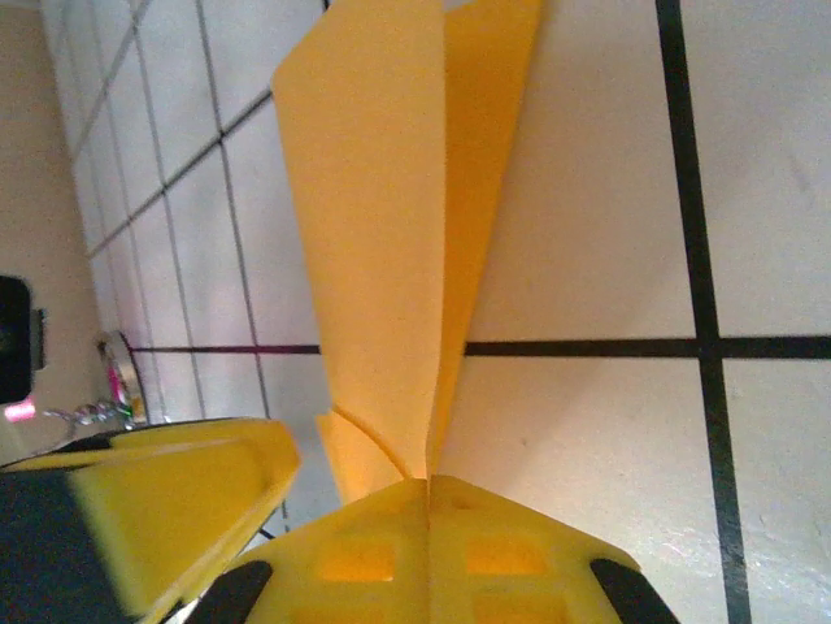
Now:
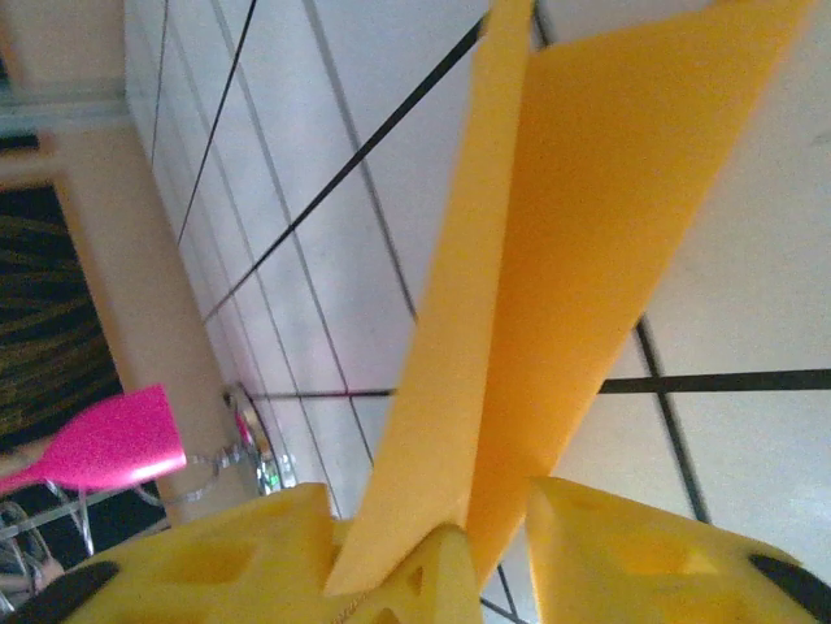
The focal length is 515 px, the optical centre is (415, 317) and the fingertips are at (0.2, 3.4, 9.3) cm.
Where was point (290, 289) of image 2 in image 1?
[205, 217]
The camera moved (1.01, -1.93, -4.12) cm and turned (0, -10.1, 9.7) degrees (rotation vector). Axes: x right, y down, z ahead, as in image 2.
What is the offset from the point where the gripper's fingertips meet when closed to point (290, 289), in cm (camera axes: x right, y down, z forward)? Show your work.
Match in image 1: (205, 217)
Lens distortion: small
Corrected for the turn = (205, 217) rotated by (0, 10.1, -9.7) degrees = (292, 250)
Shift in y = 250 - 289 = -39 px
Pixels from centre = 250 - 317 = -67 px
Depth = (focal length × move down - pixels from centre × move ahead) / shift = (515 × (-1.93) - (-67) × (-4.12)) / (-39) = (-993.95 - 276.04) / (-39) = -1269.99 / (-39) = 32.6 cm
Right of the camera = (x - centre x) × depth / focal length = (290 - 415) × 32.6 / 515 = -7.9 cm
Down from the camera = (y - centre y) × depth / focal length = (289 - 317) × 32.6 / 515 = -1.8 cm
From the fingertips = (right, down, depth) - fingertips = (-7.9, -1.8, 32.6) - (0.2, 3.4, 9.3) = (-8.1, -5.2, 23.3) cm
Is that point where the fingertips would close? no
